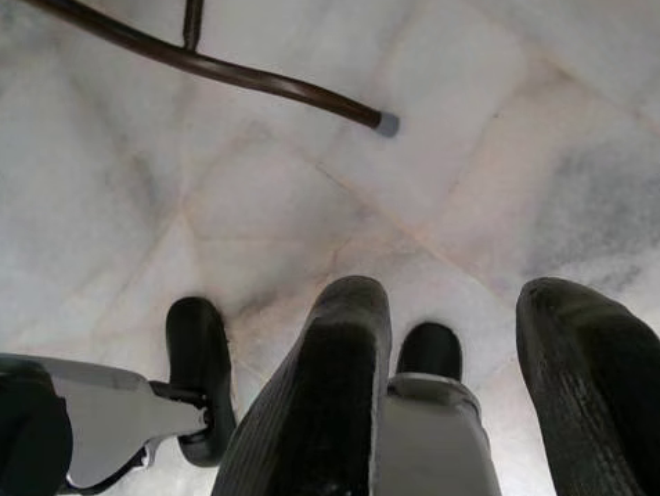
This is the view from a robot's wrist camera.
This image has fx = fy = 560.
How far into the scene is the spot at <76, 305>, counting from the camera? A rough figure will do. About 72 cm.
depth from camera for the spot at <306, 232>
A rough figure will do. 67 cm from the camera.
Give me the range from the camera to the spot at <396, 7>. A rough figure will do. Estimated at 67 cm.
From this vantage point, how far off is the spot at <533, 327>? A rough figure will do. Approximately 8 cm.
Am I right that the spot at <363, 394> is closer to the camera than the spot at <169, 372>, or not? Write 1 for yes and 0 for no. 1
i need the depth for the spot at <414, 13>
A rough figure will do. Maybe 67 cm.
